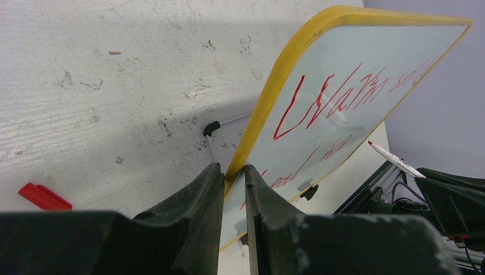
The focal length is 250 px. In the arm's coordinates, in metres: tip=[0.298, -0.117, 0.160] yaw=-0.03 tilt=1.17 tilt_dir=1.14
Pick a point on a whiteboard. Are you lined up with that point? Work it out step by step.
Whiteboard: at (354, 73)
Spot straight below the gripper: (232, 168)
Offset right in the picture ~ 0.053 m
Offset up in the picture ~ 0.060 m
Picture right, in the arm's axes = (cos(yaw), sin(yaw)) = (cos(-0.03), sin(-0.03)) = (1.000, -0.030)
Picture up, in the arm's axes = (-sin(yaw), cos(yaw)) = (0.030, 1.000)
Move = offset right * picture right + offset up * picture up = 0.053 * (1.000, -0.030) + 0.060 * (0.030, 1.000) = (0.055, 0.058) m
Target = tip + move = (0.298, -0.117) + (0.055, 0.058) = (0.353, -0.059) m
Length of the move = sqrt(0.055**2 + 0.058**2) = 0.080 m
Lined up (within 0.02 m)? 0.080 >= 0.02, so no
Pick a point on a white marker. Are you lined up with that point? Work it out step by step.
White marker: at (409, 170)
Spot straight below the gripper: (232, 168)
Offset right in the picture ~ 0.276 m
Offset up in the picture ~ 0.001 m
Picture right, in the arm's axes = (cos(yaw), sin(yaw)) = (cos(-0.03), sin(-0.03)) = (1.000, -0.030)
Picture up, in the arm's axes = (-sin(yaw), cos(yaw)) = (0.030, 1.000)
Move = offset right * picture right + offset up * picture up = 0.276 * (1.000, -0.030) + 0.001 * (0.030, 1.000) = (0.276, -0.007) m
Target = tip + move = (0.298, -0.117) + (0.276, -0.007) = (0.574, -0.124) m
Length of the move = sqrt(0.276**2 + (-0.007)**2) = 0.276 m
Lined up (within 0.02 m)? 0.276 >= 0.02, so no
